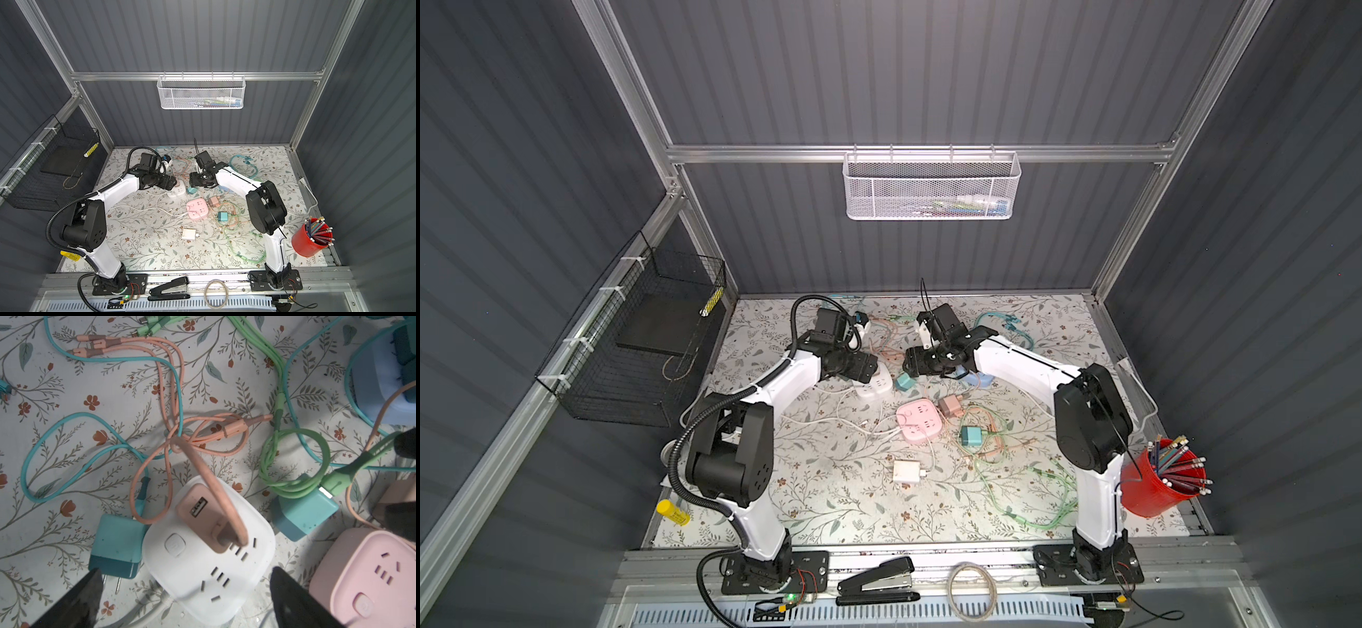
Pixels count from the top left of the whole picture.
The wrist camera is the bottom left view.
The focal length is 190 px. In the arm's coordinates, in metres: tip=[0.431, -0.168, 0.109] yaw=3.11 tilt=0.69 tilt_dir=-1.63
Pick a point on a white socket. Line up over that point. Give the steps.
White socket: pixel (187, 587)
Going straight down, the gripper lands at: (181, 555)
Error right in the picture: about 0.005 m
Error up in the picture: about -0.024 m
Picture right, in the arm's axes = (cos(yaw), sin(yaw)) = (cos(3.11), sin(3.11)) = (-1.000, 0.032)
Picture up, in the arm's axes = (-sin(yaw), cos(yaw)) = (-0.032, -1.000)
Move = error right * picture right + error up * picture up = 0.005 * (-1.000, 0.032) + (-0.024) * (-0.032, -1.000) = (-0.004, 0.024) m
New position = tip + move = (0.431, -0.168) + (-0.004, 0.024) = (0.427, -0.144) m
Distance to move = sqrt((-0.004)^2 + 0.024^2) = 0.024 m
Lined up to begin with (within 0.02 m)? 0.024 >= 0.02, so no
